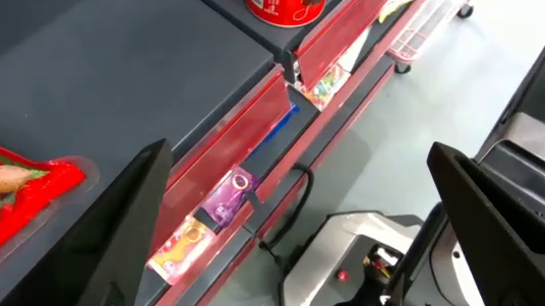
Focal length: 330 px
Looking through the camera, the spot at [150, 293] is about fifty-five centimetres away.
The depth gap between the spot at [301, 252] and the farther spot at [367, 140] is thirty-five centimetres.
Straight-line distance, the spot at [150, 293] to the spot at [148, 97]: forty-four centimetres.
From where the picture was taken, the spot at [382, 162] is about one hundred twenty-nine centimetres away.
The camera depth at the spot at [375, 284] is ninety-five centimetres.
